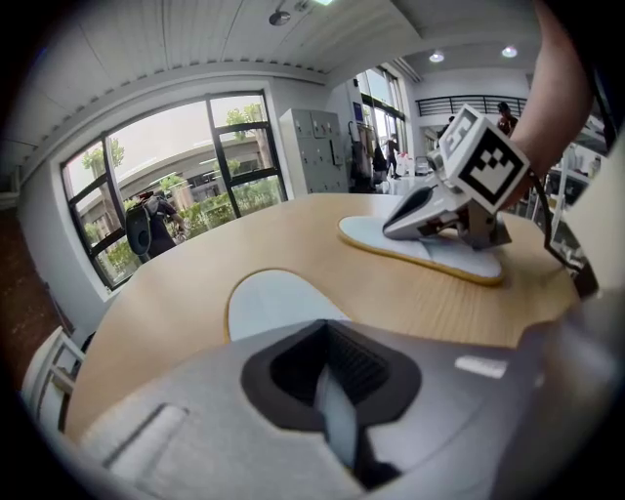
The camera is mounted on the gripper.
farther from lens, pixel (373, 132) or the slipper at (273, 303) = pixel (373, 132)
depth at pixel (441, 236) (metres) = 0.193
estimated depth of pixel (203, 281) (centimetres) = 21.5
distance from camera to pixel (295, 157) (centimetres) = 190.6
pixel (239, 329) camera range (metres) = 0.117
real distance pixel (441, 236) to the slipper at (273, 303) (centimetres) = 25.8
